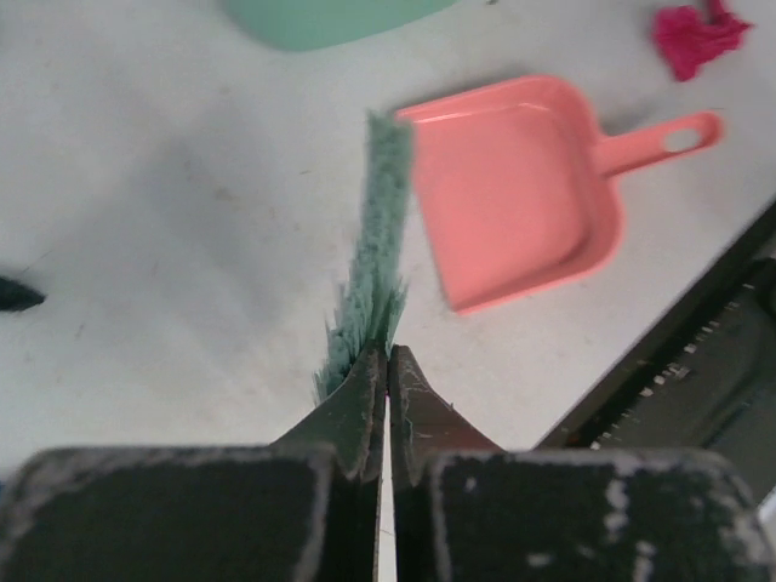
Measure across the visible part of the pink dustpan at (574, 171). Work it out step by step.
Actual span ≈ 20.4 cm
Endpoints: (423, 214), (722, 129)
Span in pixels = √((722 − 423)² + (214 − 129)²) = 311 px
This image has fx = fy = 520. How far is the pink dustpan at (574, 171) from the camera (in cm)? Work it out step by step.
Distance from the camera = focal length × actual span ÷ span in pixels = 520 × 20.4 ÷ 311 = 34.1 cm
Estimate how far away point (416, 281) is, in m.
0.35
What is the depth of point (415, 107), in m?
0.35
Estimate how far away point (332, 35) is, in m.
0.35
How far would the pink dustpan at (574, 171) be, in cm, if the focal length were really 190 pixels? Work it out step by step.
Distance from the camera = focal length × actual span ÷ span in pixels = 190 × 20.4 ÷ 311 = 12.5 cm
